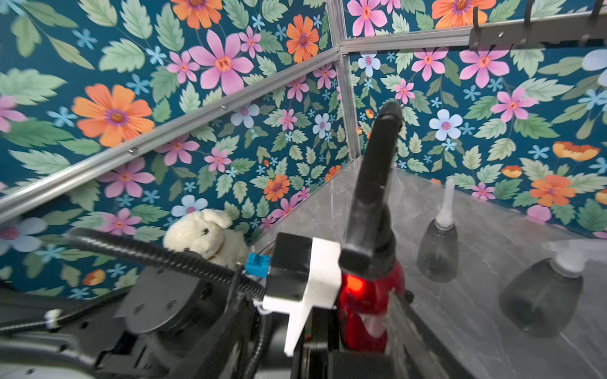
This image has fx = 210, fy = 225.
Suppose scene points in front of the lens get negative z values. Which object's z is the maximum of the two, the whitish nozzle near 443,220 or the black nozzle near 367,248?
the black nozzle

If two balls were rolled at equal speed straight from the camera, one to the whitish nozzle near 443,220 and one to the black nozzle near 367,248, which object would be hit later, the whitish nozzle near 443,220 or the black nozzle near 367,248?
the whitish nozzle

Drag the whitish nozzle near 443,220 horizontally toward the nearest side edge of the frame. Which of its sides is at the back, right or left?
left

